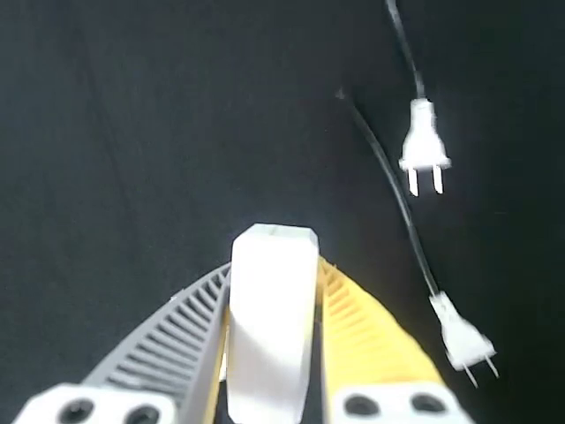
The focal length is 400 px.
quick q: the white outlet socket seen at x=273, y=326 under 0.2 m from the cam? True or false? True
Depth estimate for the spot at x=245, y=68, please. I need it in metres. 0.221 m
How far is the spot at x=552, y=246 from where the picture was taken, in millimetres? 216 mm
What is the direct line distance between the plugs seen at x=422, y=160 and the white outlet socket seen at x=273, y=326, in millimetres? 146 mm
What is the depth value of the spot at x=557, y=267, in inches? 8.5 in
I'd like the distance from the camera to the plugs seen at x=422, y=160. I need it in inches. 8.4 in
